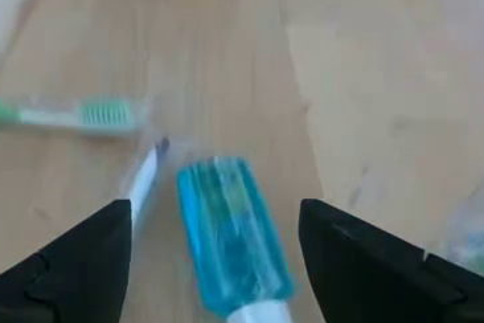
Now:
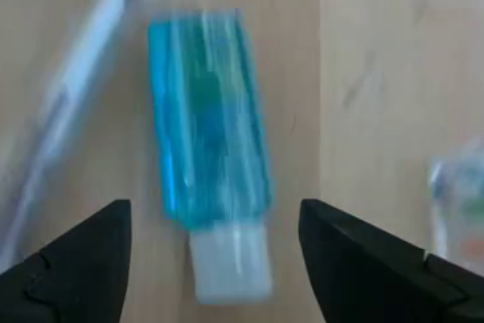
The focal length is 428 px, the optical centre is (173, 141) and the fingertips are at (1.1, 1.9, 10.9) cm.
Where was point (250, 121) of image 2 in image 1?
[260, 222]
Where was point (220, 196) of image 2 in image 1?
[244, 284]
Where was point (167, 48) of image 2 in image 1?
[192, 184]
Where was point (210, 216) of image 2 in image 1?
[239, 301]
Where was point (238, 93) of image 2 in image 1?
[247, 203]
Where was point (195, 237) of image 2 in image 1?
[230, 321]
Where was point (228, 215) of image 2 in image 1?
[253, 298]
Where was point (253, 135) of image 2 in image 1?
[264, 232]
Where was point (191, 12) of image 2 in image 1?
[206, 158]
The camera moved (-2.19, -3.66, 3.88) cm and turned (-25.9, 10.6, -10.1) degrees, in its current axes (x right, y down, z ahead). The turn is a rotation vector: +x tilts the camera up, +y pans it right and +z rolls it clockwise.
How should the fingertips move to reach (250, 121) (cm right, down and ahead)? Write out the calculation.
In image 1: (260, 222)
Lens distortion: small
Corrected for the turn = (260, 222) rotated by (25.9, -10.6, 10.1) degrees = (181, 33)
Parallax in y = 33 - 121 = -88 px
Pixels from centre = 33 - 141 = -108 px
Depth = (focal length × move down - pixels from centre × move ahead) / parallax = (428 × (-3.66) - (-108) × 3.88) / (-88) = (-1566.48 - (-419.04)) / (-88) = -1147.44 / (-88) = 13.0 cm
Right of the camera = (x - centre x) × depth / focal length = (250 - 173) × 13.0 / 428 = 2.3 cm
Down from the camera = (y - centre y) × depth / focal length = (121 - 141) × 13.0 / 428 = -0.6 cm
Offset = (right, down, depth) - fingertips = (2.3, -0.6, 13.0) - (1.1, 1.9, 10.9) = (1.2, -2.5, 2.1) cm
Between the fingers? no
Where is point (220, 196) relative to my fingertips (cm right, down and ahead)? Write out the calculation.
In image 1: (244, 284)
Lens distortion: small
Corrected for the turn = (244, 284) rotated by (25.9, -10.6, 10.1) degrees = (154, 88)
Parallax in y = 88 - 196 = -108 px
Pixels from centre = 88 - 141 = -53 px
Depth = (focal length × move down - pixels from centre × move ahead) / parallax = (428 × (-3.66) - (-53) × 3.88) / (-108) = (-1566.48 - (-205.64)) / (-108) = -1360.84 / (-108) = 12.6 cm
Right of the camera = (x - centre x) × depth / focal length = (220 - 173) × 12.6 / 428 = 1.4 cm
Down from the camera = (y - centre y) × depth / focal length = (196 - 141) × 12.6 / 428 = 1.6 cm
Offset = (right, down, depth) - fingertips = (1.4, 1.6, 12.6) - (1.1, 1.9, 10.9) = (0.3, -0.3, 1.7) cm
Between the fingers? no
